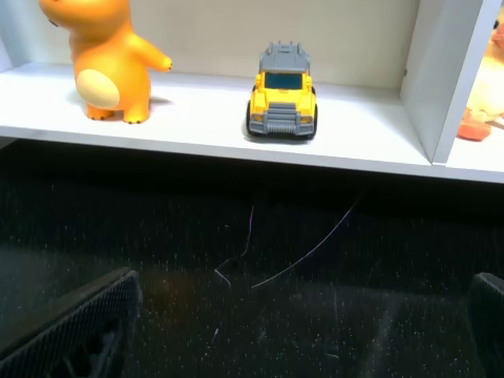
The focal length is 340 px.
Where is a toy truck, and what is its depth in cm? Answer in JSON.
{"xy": [281, 114], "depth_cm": 28.7}
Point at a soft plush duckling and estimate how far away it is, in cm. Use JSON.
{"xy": [494, 96], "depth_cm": 33.2}
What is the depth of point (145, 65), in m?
0.316
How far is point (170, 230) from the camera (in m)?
0.346
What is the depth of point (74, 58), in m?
0.304
